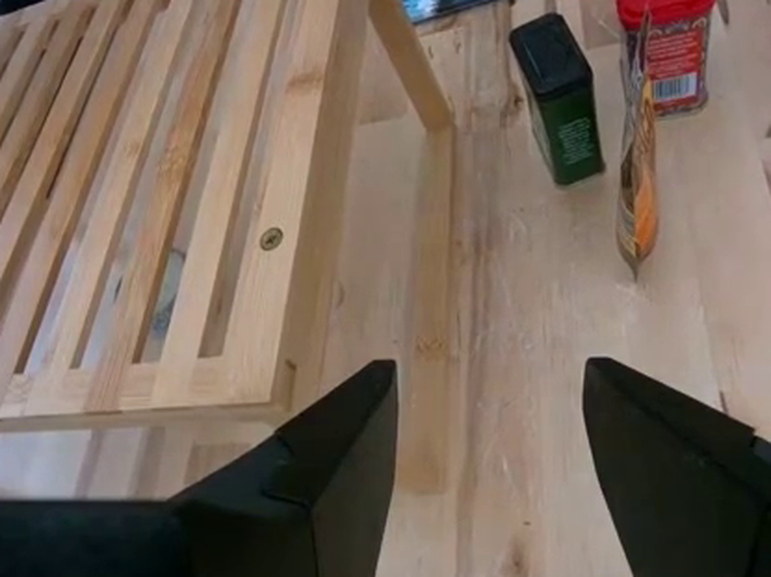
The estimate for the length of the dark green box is 4 inches.
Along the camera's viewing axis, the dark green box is 13 inches out.
